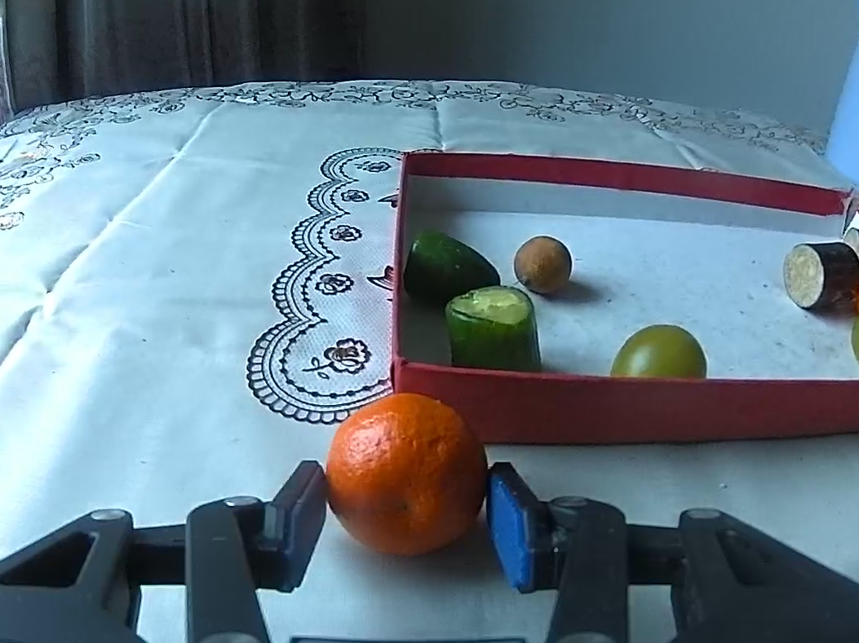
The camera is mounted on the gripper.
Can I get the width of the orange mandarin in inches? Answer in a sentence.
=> The width across the orange mandarin works out to 1.5 inches.
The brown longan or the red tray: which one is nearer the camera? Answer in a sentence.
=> The nearer to the camera, of the brown longan and the red tray, is the red tray.
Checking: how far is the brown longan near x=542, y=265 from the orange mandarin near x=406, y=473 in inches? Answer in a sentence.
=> The 3D distance between the brown longan and the orange mandarin comes to 5.9 inches.
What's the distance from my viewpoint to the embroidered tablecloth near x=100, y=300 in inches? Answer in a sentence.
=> The embroidered tablecloth sits 10.4 inches from the camera.
